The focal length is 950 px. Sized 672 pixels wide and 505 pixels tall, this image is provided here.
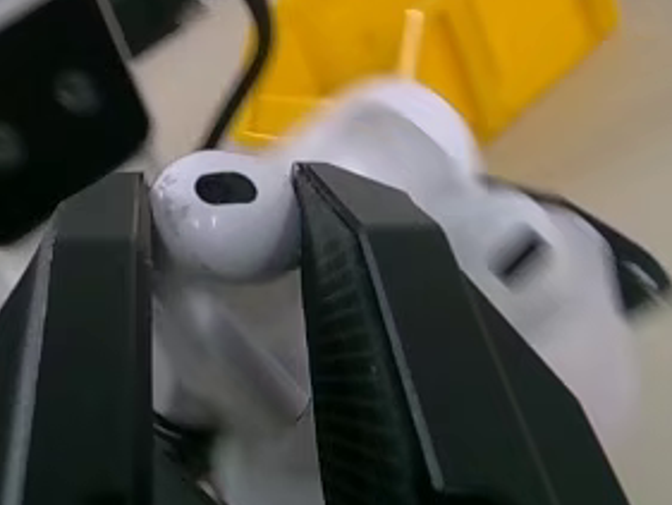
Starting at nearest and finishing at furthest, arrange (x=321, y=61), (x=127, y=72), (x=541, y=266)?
(x=541, y=266)
(x=127, y=72)
(x=321, y=61)

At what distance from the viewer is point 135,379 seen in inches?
2.56

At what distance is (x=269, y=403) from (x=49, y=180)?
8.7cm

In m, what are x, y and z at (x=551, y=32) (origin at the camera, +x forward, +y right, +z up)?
(0.449, 0.098, 0.102)

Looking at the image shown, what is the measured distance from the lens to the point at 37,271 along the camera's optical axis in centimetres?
7.2

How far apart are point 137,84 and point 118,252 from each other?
4.50 inches

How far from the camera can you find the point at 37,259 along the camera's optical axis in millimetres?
75

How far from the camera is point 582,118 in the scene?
430 millimetres

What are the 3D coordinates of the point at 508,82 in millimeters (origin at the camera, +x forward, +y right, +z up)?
(435, 75, 76)

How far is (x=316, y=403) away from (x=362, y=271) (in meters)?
0.017

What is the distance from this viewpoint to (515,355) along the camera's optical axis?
0.234 feet

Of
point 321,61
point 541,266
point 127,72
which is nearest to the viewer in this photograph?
point 541,266

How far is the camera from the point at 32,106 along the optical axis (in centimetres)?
16.8

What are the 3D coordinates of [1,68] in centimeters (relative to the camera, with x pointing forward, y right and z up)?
(16.2, -6.0, 3.3)

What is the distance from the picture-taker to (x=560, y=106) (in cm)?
44.3

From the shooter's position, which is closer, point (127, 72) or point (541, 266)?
point (541, 266)

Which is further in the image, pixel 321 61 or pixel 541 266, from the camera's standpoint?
pixel 321 61

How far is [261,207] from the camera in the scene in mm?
98

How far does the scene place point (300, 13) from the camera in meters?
0.482

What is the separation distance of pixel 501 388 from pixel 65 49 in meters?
0.127
